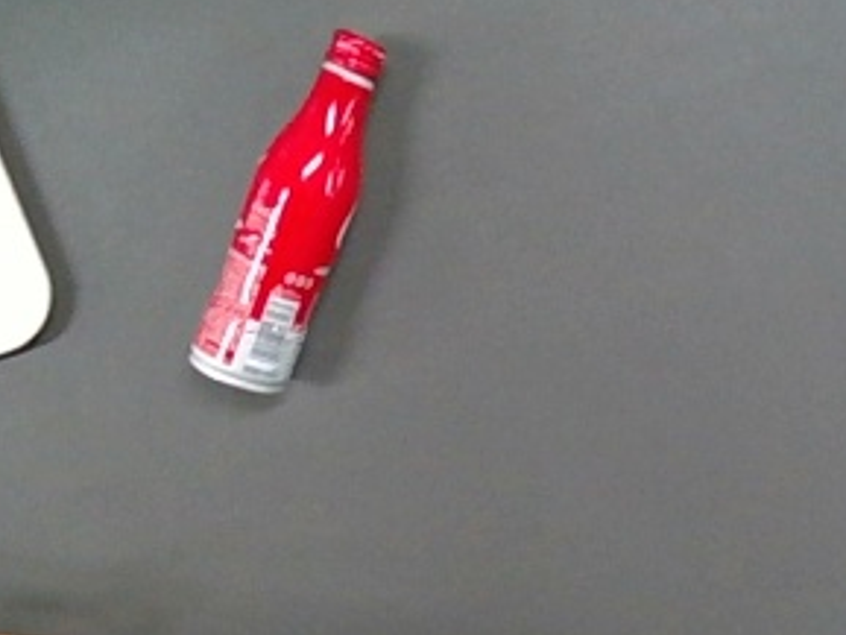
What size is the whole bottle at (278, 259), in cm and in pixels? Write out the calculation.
Actual size ≈ 18.8 cm
Endpoints: (232, 382), (365, 35)
Size in pixels = √((365 - 232)² + (382 - 35)²) = 372 px
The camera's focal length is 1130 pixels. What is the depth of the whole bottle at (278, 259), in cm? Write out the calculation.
Distance = focal length · actual size / size in pixels = 1130 · 18.8 / 372 = 57.1 cm
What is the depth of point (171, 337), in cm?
61.4
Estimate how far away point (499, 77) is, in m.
0.592
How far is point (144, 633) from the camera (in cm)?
64.8
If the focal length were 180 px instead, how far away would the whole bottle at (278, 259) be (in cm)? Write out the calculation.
Distance = focal length · actual size / size in pixels = 180 · 18.8 / 372 = 9.1 cm
